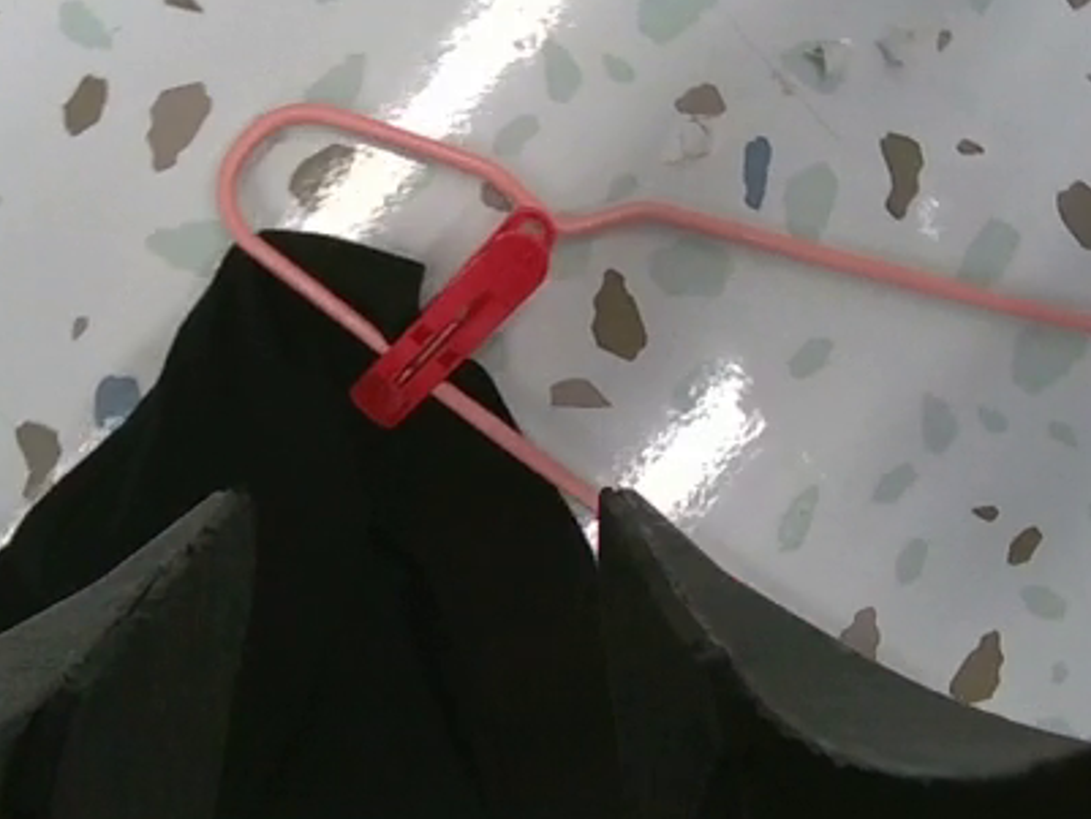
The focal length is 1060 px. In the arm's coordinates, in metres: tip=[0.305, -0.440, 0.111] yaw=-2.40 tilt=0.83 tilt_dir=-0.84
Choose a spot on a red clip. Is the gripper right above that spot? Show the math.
Red clip: pixel (504, 273)
Spot straight below the gripper: (440, 437)
Offset right in the image ≈ 0.013 m
Offset up in the image ≈ 0.035 m
Image right, in the arm's axes = (cos(yaw), sin(yaw)) = (cos(-2.40), sin(-2.40)) = (-0.737, -0.675)
Image up, in the arm's axes = (-sin(yaw), cos(yaw)) = (0.675, -0.737)
Move = offset right × image right + offset up × image up = 0.013 × (-0.737, -0.675) + 0.035 × (0.675, -0.737) = (0.014, -0.035) m
New position = tip + move = (0.305, -0.440) + (0.014, -0.035) = (0.319, -0.475) m
Length of the move = √(0.014² + (-0.035)²) = 0.038 m
Lined up (within 0.02 m)? 0.038 ≥ 0.02, so no
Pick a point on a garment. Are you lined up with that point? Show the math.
Garment: pixel (420, 809)
Spot straight below the gripper: (440, 437)
Offset right in the image ≈ -0.003 m
Offset up in the image ≈ -0.072 m
Image right, in the arm's axes = (cos(yaw), sin(yaw)) = (cos(-2.40), sin(-2.40)) = (-0.737, -0.675)
Image up, in the arm's axes = (-sin(yaw), cos(yaw)) = (0.675, -0.737)
Move = offset right × image right + offset up × image up = -0.003 × (-0.737, -0.675) + (-0.072) × (0.675, -0.737) = (-0.046, 0.055) m
New position = tip + move = (0.305, -0.440) + (-0.046, 0.055) = (0.259, -0.385) m
Length of the move = √((-0.046)² + 0.055²) = 0.072 m
Lined up (within 0.02 m)? 0.072 ≥ 0.02, so no
